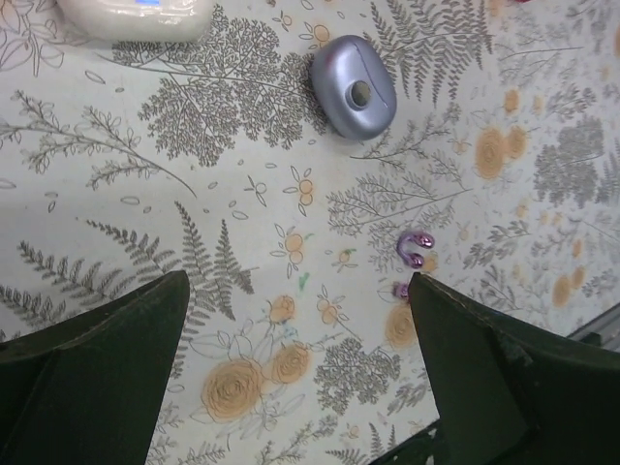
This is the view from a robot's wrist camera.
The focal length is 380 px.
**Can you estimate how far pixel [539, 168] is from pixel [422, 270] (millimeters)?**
About 189 millimeters

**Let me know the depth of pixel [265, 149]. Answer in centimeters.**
About 22.7 centimeters

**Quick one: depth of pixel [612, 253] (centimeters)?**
About 50.7 centimeters

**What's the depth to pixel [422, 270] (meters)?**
About 0.312 meters

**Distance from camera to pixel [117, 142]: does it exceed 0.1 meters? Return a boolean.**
True

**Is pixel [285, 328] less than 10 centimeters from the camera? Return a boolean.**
False

